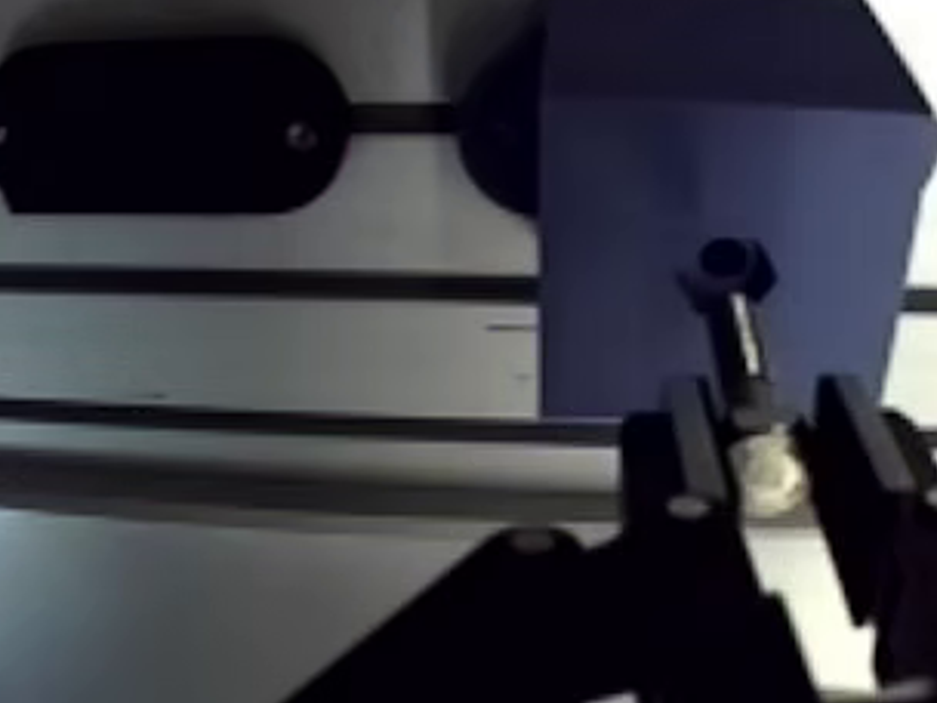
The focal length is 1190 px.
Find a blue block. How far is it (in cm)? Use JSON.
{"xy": [738, 124], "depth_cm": 21.6}
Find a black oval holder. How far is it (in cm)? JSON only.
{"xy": [127, 124], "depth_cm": 27.7}
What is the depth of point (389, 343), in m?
0.332
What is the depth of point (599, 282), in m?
0.234
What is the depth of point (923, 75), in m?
0.280
